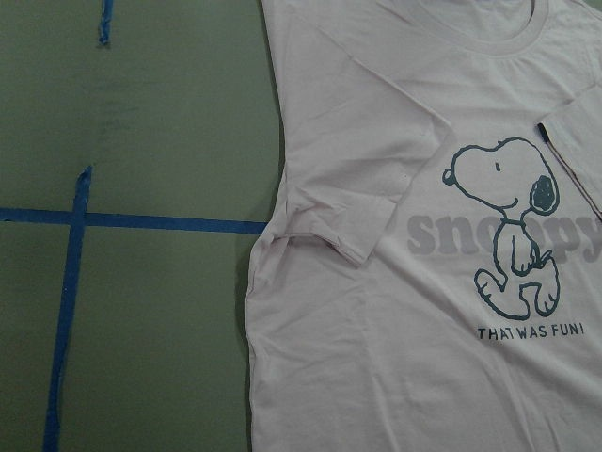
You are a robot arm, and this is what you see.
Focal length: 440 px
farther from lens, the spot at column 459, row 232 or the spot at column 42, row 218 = The spot at column 459, row 232
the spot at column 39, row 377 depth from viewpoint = 30 cm
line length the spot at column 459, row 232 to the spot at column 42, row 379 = 35 cm
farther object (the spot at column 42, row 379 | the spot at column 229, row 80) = The spot at column 229, row 80
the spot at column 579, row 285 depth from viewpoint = 41 cm
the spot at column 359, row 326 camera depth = 36 cm
